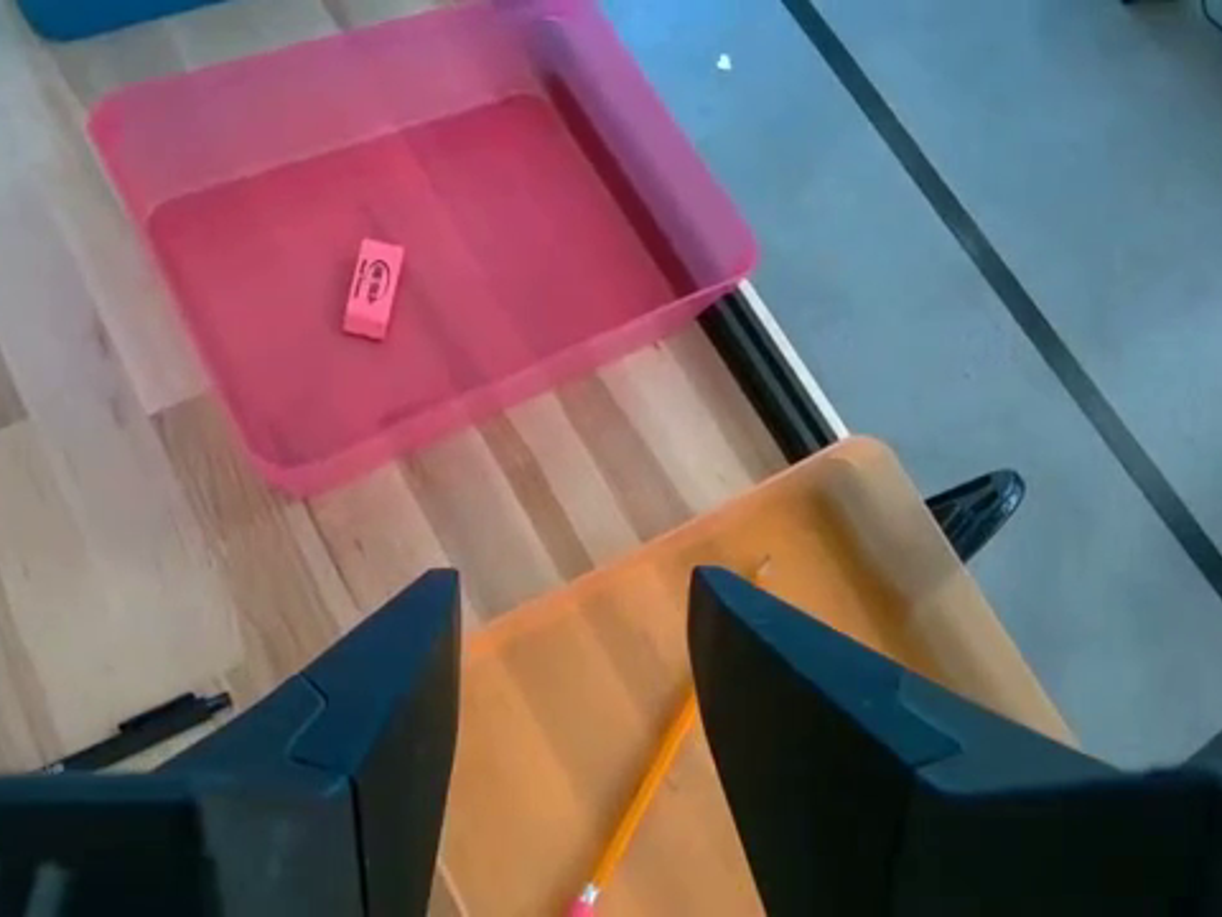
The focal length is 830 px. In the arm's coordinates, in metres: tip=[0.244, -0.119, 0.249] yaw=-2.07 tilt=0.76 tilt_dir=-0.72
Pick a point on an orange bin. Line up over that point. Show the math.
Orange bin: pixel (894, 597)
Spot straight below the gripper: (408, 733)
Error right in the image ≈ 0.232 m
Error up in the image ≈ 0.065 m
Image right, in the arm's axes = (cos(yaw), sin(yaw)) = (cos(-2.07), sin(-2.07)) = (-0.479, -0.878)
Image up, in the arm's axes = (-sin(yaw), cos(yaw)) = (0.878, -0.479)
Move = error right * image right + error up * image up = 0.232 * (-0.479, -0.878) + 0.065 * (0.878, -0.479) = (-0.054, -0.235) m
New position = tip + move = (0.244, -0.119) + (-0.054, -0.235) = (0.190, -0.354) m
Distance to move = sqrt((-0.054)^2 + (-0.235)^2) = 0.241 m
Lined up already (within 0.02 m)? 0.241 >= 0.02, so no
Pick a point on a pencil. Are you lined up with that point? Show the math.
Pencil: pixel (640, 796)
Spot straight below the gripper: (408, 733)
Error right in the image ≈ 0.100 m
Error up in the image ≈ -0.025 m
Image right, in the arm's axes = (cos(yaw), sin(yaw)) = (cos(-2.07), sin(-2.07)) = (-0.479, -0.878)
Image up, in the arm's axes = (-sin(yaw), cos(yaw)) = (0.878, -0.479)
Move = error right * image right + error up * image up = 0.100 * (-0.479, -0.878) + (-0.025) * (0.878, -0.479) = (-0.070, -0.076) m
New position = tip + move = (0.244, -0.119) + (-0.070, -0.076) = (0.174, -0.195) m
Distance to move = sqrt((-0.070)^2 + (-0.076)^2) = 0.103 m
Lined up (within 0.02 m)? 0.103 >= 0.02, so no
